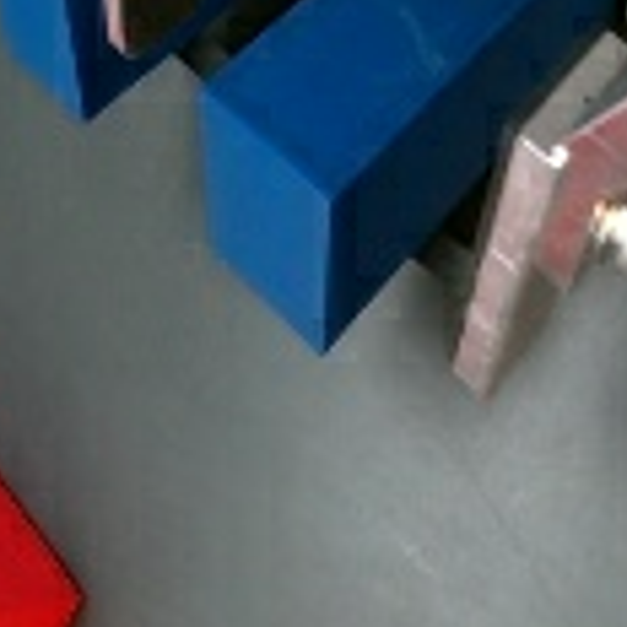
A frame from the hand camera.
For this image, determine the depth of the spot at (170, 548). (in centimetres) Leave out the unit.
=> 24.7
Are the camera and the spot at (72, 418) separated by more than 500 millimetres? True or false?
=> False.
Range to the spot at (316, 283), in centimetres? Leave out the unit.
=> 14.7
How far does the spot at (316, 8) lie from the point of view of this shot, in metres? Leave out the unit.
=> 0.158
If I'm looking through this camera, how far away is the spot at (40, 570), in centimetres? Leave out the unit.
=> 24.8
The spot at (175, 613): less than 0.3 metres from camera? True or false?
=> True.
